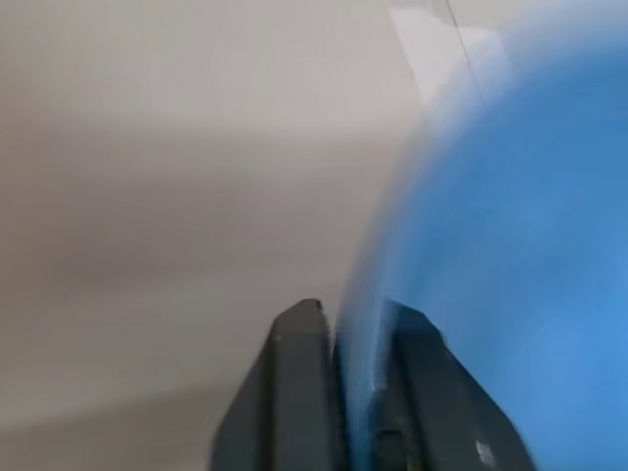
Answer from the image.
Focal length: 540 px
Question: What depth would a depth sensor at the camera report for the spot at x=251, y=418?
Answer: Around 2.5 inches.

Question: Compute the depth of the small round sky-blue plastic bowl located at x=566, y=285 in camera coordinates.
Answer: It's roughly 5.1 inches from the lens.

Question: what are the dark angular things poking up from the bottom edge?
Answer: the gripper's fingers

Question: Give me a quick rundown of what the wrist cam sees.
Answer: A blurry, rounded blue object fills the right side, with dark gripper fingers at the bottom, one on each side of its edge. The rest is a plain pale beige or grey surface with soft shadows. There's also a whitish patch and a thin dark line near the top.

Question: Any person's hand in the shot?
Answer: No, there's no hand visible.

